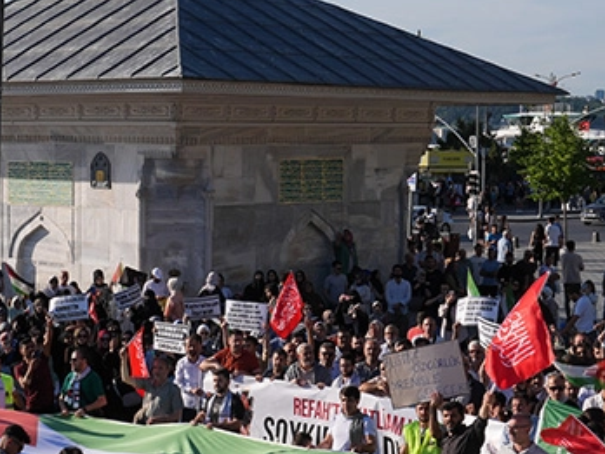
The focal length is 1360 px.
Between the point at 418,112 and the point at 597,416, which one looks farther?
the point at 418,112

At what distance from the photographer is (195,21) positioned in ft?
77.7

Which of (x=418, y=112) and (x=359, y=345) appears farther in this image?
(x=418, y=112)

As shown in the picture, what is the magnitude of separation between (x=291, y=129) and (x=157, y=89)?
13.3 feet

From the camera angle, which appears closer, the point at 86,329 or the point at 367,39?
the point at 86,329

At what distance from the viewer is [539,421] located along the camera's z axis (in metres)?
12.9

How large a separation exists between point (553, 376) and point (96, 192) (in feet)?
39.4

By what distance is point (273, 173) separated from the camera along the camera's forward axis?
79.2 feet

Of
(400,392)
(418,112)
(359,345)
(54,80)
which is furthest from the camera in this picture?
(418,112)

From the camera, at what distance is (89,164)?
76.8ft

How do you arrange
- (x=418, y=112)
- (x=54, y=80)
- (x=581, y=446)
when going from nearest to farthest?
(x=581, y=446) → (x=54, y=80) → (x=418, y=112)

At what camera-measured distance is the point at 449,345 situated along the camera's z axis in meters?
13.6

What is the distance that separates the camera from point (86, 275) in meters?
23.7

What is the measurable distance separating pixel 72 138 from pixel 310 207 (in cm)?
456

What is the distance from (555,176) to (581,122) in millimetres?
9681

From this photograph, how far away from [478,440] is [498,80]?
54.2ft

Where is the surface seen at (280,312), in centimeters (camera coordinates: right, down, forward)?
(-29, 115, 1836)

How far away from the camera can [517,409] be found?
39.1 ft

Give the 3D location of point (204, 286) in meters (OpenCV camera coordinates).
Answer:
(-1.61, 0.97, 22.24)

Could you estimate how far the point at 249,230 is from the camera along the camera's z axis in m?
23.7

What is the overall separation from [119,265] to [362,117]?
566 cm

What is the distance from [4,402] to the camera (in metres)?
15.1

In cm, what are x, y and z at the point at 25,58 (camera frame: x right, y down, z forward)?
(-484, -296, 2358)
